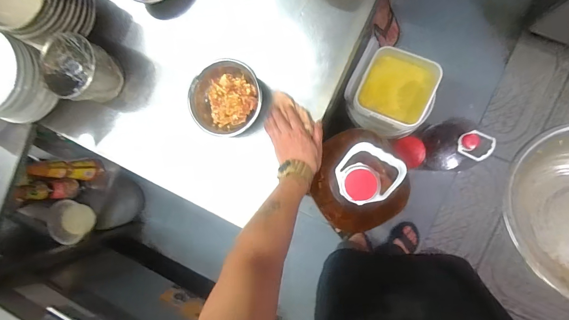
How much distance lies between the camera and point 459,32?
143.6 cm

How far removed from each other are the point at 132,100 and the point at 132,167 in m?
0.17

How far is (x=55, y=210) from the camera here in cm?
108.3

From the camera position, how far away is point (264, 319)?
13.35 inches

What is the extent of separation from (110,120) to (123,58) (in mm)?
165

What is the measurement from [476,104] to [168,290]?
5.307ft

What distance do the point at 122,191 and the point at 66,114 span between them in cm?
64.4

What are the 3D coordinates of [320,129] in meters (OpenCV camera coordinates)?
(0.081, -0.070, 0.704)

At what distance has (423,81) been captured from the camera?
912 mm

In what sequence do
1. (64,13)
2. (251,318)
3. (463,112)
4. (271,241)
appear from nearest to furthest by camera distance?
(251,318) < (271,241) < (64,13) < (463,112)

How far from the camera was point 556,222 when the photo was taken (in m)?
0.56

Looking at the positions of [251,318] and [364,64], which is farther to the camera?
[364,64]

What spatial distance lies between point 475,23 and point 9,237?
75.72 inches

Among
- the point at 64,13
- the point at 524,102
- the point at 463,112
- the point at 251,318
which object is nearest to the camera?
the point at 251,318

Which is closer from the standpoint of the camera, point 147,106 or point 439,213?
point 147,106

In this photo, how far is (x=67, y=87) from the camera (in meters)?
0.76

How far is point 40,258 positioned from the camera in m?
1.02

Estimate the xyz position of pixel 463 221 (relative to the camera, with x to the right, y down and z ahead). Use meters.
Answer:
(0.790, 0.273, 1.366)

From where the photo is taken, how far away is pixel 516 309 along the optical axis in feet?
4.55

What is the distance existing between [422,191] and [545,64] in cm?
73.7

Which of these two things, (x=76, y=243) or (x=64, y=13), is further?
(x=76, y=243)

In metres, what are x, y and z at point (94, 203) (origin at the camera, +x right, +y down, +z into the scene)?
(-0.743, 0.170, 1.207)

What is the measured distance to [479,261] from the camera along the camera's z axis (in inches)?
52.72
